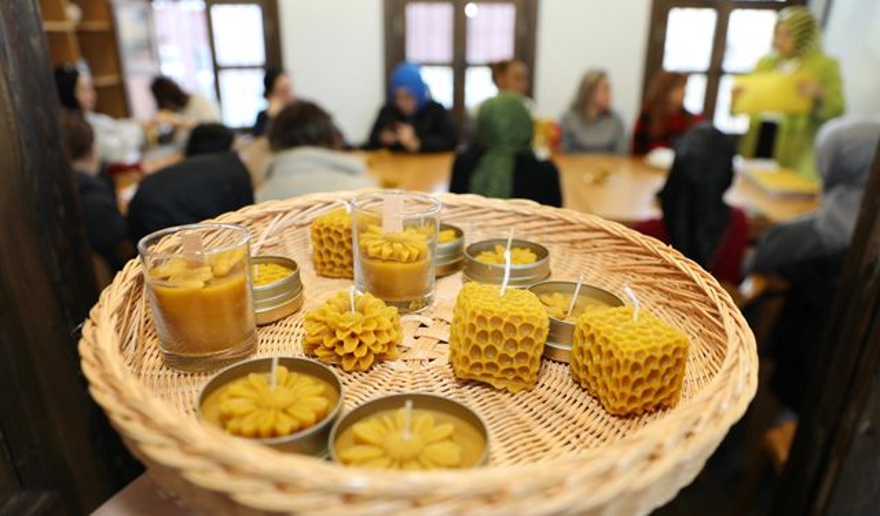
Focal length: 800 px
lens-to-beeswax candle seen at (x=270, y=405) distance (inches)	14
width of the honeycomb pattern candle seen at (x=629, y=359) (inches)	2
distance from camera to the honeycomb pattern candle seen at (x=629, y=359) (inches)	15
